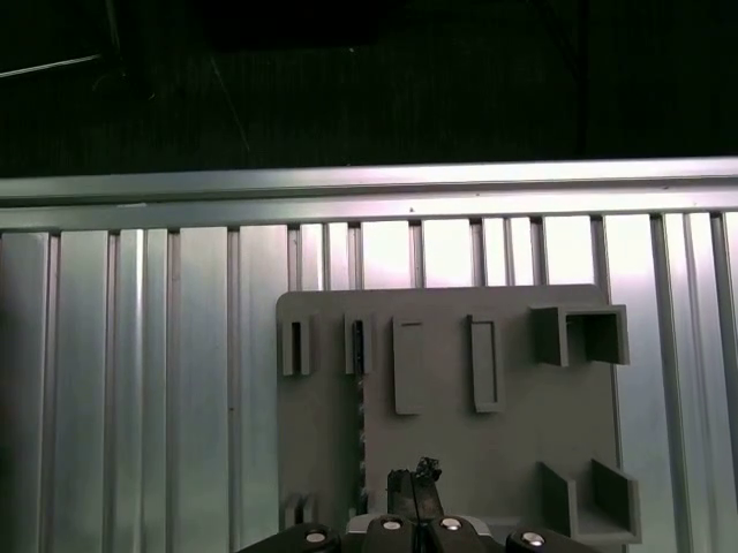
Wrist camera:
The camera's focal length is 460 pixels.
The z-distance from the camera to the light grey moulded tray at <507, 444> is 27.9 centimeters.
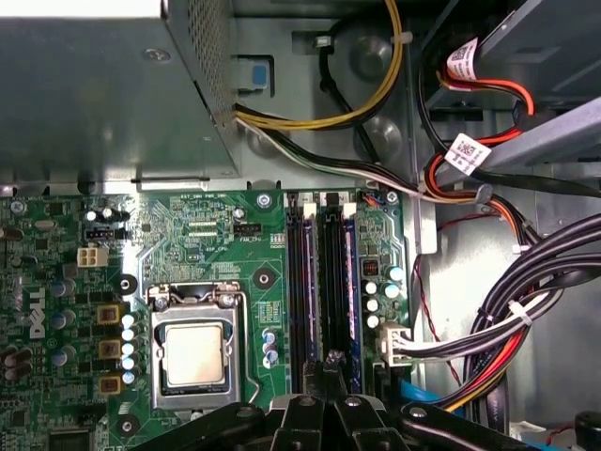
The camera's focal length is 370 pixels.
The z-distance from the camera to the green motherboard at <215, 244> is 20.6 centimeters.
